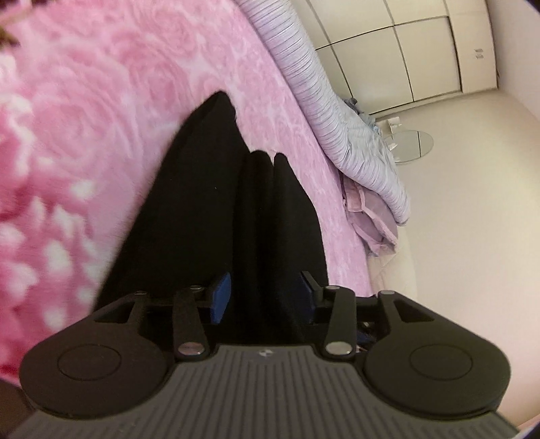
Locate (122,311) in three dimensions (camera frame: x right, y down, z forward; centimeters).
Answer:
(-5.3, 3.6, 7.8)

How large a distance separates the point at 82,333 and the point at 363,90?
2.612m

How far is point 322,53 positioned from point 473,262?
203.7 cm

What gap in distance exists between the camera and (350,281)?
82.3cm

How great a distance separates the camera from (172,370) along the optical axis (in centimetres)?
5.1

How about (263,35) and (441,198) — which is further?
(441,198)

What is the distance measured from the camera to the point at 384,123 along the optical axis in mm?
2130

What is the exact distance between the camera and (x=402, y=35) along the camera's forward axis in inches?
61.51

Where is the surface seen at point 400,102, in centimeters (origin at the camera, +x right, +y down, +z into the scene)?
(140.4, -117.2, 214.1)

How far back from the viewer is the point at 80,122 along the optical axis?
0.390 feet

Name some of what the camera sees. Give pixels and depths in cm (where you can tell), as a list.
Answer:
- striped quilt [338, 118]: 87.5 cm
- pale floor [473, 202]: 135.6 cm
- pink rose-patterned blanket [101, 101]: 13.6 cm
- black garment [188, 209]

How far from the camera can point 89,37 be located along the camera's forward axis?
124 millimetres

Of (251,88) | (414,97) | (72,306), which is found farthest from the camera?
(414,97)

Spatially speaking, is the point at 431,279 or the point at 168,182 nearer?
the point at 168,182

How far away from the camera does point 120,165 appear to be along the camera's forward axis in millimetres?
146

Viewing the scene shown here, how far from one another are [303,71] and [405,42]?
1.850 metres

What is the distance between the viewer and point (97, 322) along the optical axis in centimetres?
6.6

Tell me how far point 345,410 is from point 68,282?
129 millimetres
